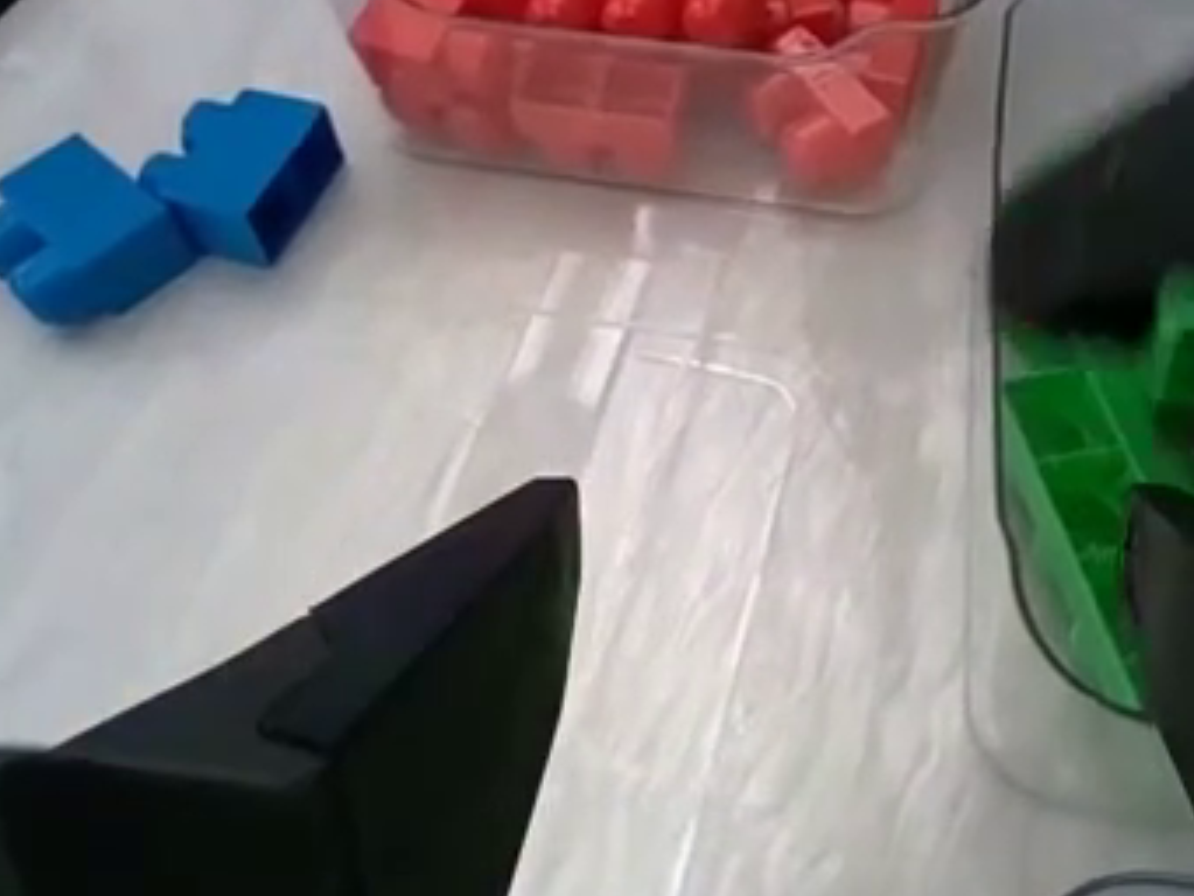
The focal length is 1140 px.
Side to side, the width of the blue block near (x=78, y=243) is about 7 cm.
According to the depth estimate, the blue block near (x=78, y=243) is 41 cm from the camera.
